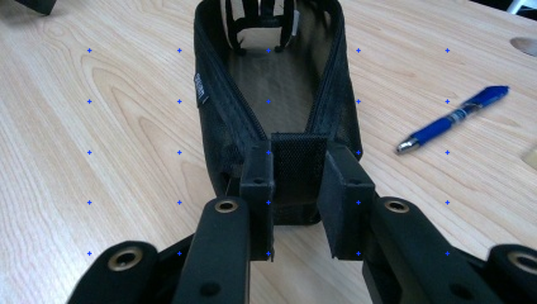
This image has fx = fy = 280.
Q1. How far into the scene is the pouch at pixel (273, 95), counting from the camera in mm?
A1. The pouch at pixel (273, 95) sits 239 mm from the camera.

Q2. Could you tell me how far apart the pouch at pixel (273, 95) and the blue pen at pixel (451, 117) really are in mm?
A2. From the pouch at pixel (273, 95) to the blue pen at pixel (451, 117) it is 142 mm.

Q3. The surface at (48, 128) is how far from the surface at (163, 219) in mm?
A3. A string stretched from the surface at (163, 219) to the surface at (48, 128) would measure 122 mm.

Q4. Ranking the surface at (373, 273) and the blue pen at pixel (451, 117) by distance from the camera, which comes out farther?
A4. Of the surface at (373, 273) and the blue pen at pixel (451, 117), the one sitting further away is the blue pen at pixel (451, 117).

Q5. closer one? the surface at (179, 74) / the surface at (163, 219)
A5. Of the surface at (179, 74) and the surface at (163, 219), the camera is closer to the surface at (163, 219).

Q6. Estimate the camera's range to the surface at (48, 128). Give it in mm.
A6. Seen from the camera, the surface at (48, 128) lies at a depth of 200 mm.

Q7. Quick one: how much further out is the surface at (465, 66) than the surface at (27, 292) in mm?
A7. The distance from the camera to the surface at (465, 66) minus the distance to the surface at (27, 292) comes out to 152 mm.

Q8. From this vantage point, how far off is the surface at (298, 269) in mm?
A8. The depth of the surface at (298, 269) is 143 mm.

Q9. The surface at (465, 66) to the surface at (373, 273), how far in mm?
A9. The direct distance between the surface at (465, 66) and the surface at (373, 273) works out to 301 mm.

